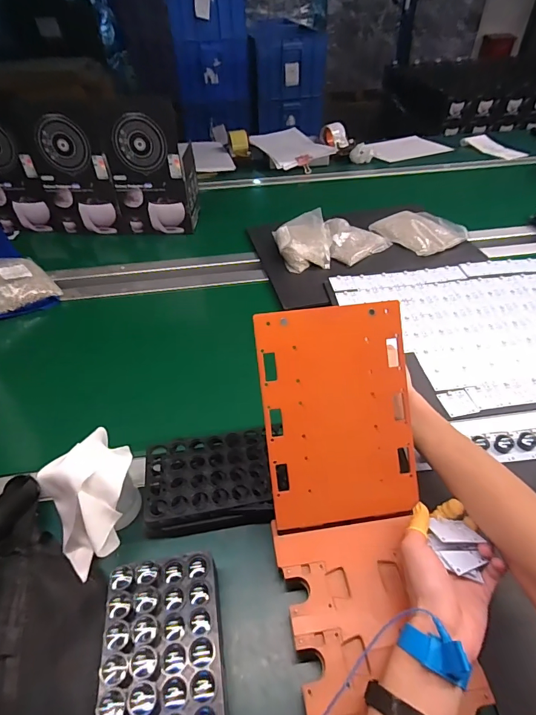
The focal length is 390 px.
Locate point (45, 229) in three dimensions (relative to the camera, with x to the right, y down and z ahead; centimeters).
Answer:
(-57.7, -33.2, 102.2)

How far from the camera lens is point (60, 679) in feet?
1.214

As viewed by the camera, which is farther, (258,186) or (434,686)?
(258,186)

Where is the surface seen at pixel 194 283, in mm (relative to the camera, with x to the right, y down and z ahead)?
(-162, -163, 867)

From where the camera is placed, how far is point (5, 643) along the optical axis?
0.373 metres

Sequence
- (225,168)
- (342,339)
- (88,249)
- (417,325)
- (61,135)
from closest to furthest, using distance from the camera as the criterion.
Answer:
(342,339) → (417,325) → (61,135) → (88,249) → (225,168)

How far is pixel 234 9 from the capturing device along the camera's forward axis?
1.902m

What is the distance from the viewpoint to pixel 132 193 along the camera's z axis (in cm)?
93.5

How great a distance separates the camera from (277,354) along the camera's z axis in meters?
0.417

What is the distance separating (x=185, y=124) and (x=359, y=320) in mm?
2253

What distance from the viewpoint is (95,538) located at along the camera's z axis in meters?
0.401

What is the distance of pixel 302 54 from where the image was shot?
6.835ft

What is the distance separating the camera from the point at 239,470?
481mm

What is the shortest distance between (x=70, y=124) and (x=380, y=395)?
873mm

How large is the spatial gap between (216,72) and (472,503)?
7.808 ft

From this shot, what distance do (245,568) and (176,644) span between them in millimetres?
114

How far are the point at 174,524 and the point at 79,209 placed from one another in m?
0.831

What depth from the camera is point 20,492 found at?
456mm

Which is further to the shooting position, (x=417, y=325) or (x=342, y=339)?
(x=417, y=325)

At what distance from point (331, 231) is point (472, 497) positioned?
2.312ft

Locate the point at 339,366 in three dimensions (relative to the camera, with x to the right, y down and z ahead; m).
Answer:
(0.077, 0.010, 0.429)

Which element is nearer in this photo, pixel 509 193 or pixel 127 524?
pixel 127 524

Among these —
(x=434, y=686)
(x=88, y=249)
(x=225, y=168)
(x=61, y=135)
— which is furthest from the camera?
(x=225, y=168)
